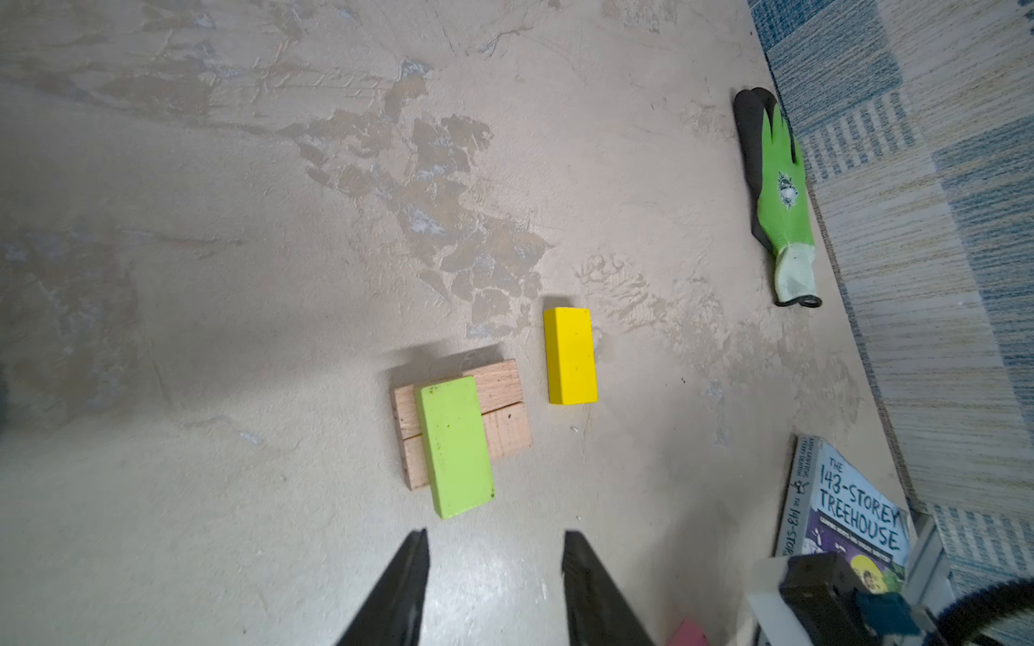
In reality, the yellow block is 0.03 metres wide.
